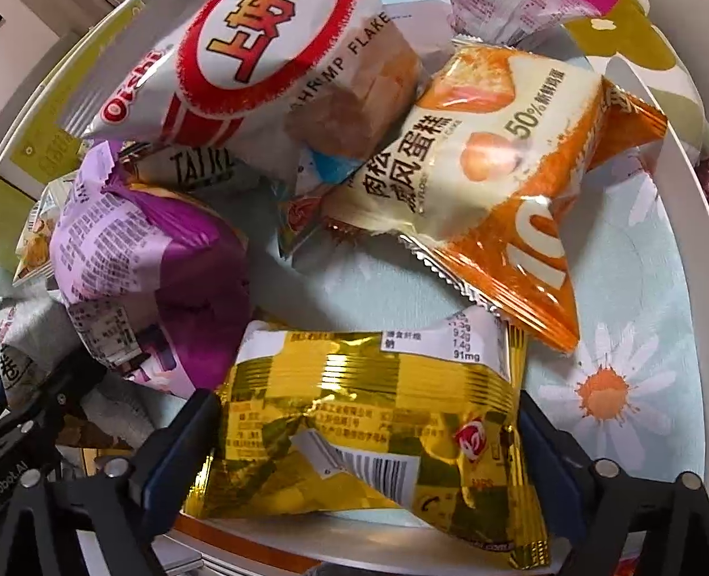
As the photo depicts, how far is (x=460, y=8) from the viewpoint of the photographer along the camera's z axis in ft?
0.49

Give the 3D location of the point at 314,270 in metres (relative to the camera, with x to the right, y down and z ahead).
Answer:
(-0.017, -0.007, 0.148)

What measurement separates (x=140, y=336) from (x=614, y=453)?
185mm

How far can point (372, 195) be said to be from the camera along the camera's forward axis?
0.377ft

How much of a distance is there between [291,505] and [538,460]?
2.94 inches

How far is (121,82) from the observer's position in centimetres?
7.6

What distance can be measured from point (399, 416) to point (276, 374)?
36mm

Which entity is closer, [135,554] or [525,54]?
[135,554]

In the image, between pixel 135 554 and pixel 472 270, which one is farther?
pixel 472 270

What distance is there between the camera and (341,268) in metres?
0.14

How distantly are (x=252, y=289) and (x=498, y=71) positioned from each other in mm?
138

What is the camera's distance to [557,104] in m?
0.09

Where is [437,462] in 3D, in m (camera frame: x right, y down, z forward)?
(0.020, 0.043, 0.077)

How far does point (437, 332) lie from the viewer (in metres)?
0.09

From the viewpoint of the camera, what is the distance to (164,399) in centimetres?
15.1

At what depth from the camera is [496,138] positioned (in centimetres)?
9.2

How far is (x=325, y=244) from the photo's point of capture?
0.15 metres

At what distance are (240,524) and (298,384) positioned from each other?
0.209 ft

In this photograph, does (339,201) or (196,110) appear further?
(339,201)

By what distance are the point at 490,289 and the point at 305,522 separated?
103 mm

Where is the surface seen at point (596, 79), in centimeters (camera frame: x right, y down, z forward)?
(8.1, -7.1, 8.0)

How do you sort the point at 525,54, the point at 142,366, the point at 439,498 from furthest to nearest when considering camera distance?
the point at 142,366 > the point at 525,54 > the point at 439,498

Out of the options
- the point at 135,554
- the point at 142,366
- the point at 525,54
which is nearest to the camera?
the point at 135,554
